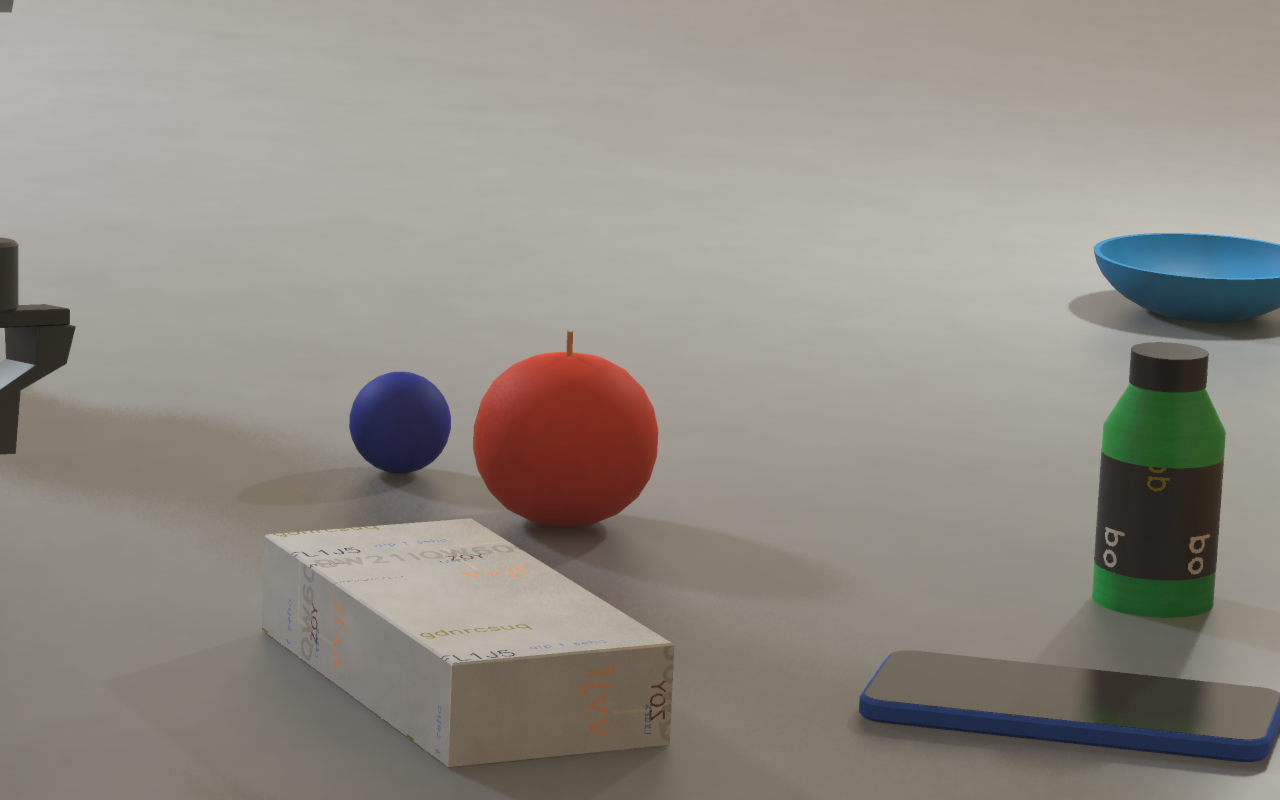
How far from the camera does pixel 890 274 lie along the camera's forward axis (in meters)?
2.533

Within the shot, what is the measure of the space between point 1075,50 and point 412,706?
5.264ft

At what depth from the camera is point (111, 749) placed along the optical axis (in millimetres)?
1706

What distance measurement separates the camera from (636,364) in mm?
2310

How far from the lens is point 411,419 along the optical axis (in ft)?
6.790

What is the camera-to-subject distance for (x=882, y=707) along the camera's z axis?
1.772m

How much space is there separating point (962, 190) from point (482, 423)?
80.6 centimetres

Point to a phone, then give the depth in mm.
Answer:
(1073, 705), 1777 mm

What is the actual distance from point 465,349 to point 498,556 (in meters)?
0.505

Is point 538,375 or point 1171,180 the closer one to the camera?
point 538,375

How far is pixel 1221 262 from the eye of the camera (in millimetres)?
2518

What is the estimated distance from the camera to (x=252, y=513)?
2.019 meters

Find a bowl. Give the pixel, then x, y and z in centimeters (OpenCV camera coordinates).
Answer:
(1194, 274), at (28.0, -6.3, 251.5)

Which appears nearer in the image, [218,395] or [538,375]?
[538,375]

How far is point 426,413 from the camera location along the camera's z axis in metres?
2.073

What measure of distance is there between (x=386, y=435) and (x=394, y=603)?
0.315m

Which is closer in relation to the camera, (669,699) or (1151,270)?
(669,699)

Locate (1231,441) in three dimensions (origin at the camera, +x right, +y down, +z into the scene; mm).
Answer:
(263, 18, 2213)

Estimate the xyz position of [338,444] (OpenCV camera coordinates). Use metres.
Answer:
(-0.129, 0.019, 2.137)
